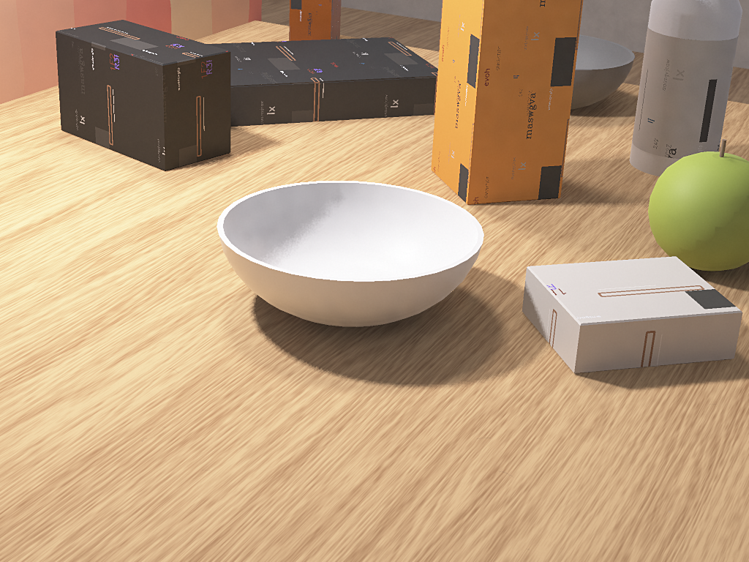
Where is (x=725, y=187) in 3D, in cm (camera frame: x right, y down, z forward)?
(19.6, -5.2, 69.6)

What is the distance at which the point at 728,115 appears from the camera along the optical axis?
1.04m

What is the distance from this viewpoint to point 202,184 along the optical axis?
2.718 ft

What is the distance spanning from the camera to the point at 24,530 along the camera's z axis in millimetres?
475

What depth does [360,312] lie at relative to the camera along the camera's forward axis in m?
0.61

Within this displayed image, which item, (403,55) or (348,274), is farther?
(403,55)

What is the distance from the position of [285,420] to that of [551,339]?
0.505ft

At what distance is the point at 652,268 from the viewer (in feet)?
2.18

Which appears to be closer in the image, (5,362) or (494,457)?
(494,457)

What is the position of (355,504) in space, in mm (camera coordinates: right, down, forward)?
(-8, 90, 501)

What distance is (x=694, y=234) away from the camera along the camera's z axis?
0.70 m

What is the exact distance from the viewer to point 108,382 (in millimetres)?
581

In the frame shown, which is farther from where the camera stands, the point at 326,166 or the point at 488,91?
the point at 326,166

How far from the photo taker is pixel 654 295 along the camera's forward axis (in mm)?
633

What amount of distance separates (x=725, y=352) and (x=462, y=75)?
0.889 feet

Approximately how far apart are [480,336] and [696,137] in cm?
31.2

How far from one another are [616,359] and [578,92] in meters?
0.42
